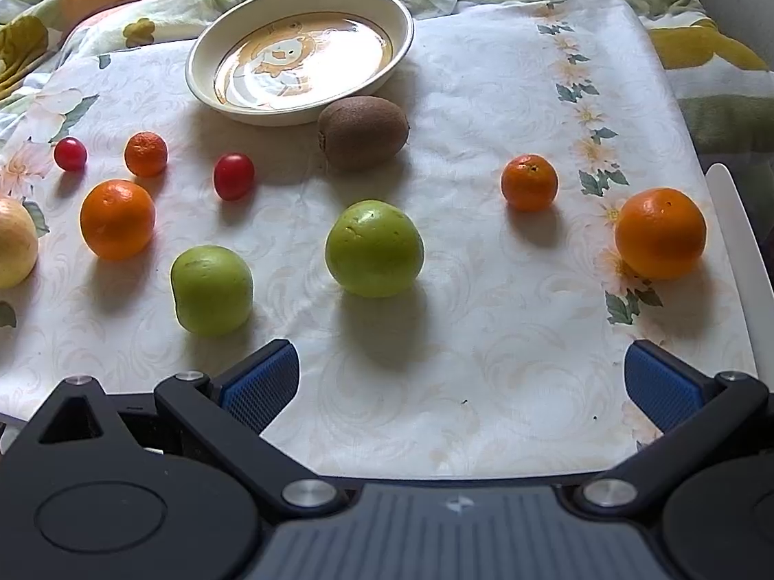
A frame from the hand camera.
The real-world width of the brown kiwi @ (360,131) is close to 2.4 in.
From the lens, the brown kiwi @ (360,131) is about 12.7 in away.
